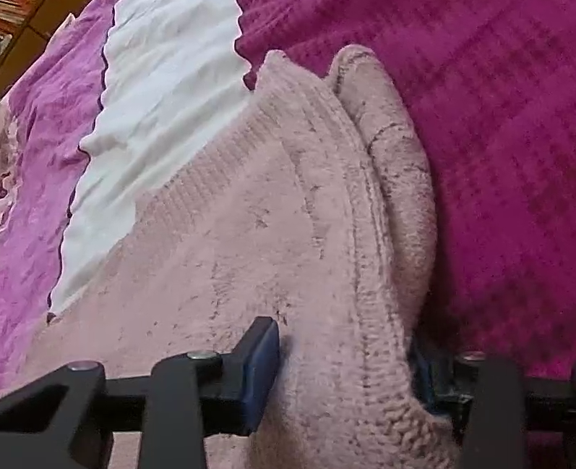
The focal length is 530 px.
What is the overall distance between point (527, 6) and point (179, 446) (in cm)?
18.2

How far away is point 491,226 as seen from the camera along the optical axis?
0.488 ft

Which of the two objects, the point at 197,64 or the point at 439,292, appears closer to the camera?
the point at 439,292

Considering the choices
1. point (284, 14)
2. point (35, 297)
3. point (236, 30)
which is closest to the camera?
point (284, 14)

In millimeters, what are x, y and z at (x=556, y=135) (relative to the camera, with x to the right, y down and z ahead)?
(78, -28, 141)

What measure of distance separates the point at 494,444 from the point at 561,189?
0.091 meters

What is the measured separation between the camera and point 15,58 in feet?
7.368

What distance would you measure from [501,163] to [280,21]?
0.227 metres

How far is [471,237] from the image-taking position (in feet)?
0.501

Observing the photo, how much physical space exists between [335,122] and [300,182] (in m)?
0.025

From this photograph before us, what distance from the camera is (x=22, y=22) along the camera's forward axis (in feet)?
7.114

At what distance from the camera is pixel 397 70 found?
0.224 metres

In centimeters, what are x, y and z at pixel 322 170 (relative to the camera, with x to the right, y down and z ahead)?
(1.1, -2.1, 17.9)

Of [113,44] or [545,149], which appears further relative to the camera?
[113,44]

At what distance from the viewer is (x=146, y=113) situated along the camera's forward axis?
0.489 metres

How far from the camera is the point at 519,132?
0.505 ft

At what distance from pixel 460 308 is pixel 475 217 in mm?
29

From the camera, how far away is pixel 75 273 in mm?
436

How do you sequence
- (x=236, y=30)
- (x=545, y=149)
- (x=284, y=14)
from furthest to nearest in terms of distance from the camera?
1. (x=236, y=30)
2. (x=284, y=14)
3. (x=545, y=149)

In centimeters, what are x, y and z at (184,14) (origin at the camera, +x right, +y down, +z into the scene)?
(-12.3, -25.2, 58.2)

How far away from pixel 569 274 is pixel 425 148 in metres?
0.081

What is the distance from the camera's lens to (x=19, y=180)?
3.473ft

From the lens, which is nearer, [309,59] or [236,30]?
[309,59]
